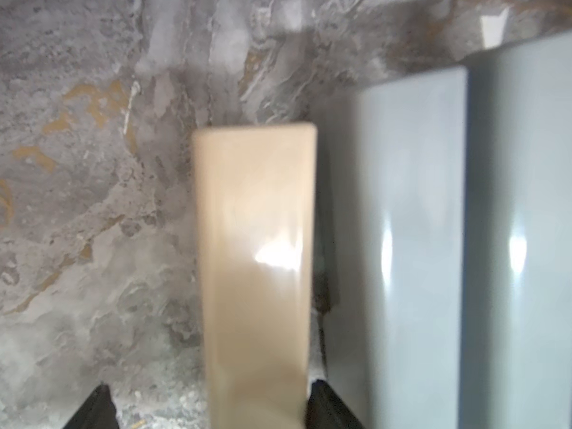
* **camera range to the beige bar located at (256, 267) (centimeters):** 7.0
* **distance from the beige bar located at (256, 267) to the point at (488, 286) (centimeters):** 6.1
* **depth of the point at (191, 207) (centimeters):** 9.8
* **camera depth of the point at (185, 125) (centimeters):** 9.3
* **the point at (191, 207) ↔ the point at (185, 125) distance (centimeters):** 2.4
* **the point at (54, 352) depth from viewpoint (centimeters):** 9.1
* **camera-to-point at (169, 110) distance (centimeters):** 9.1
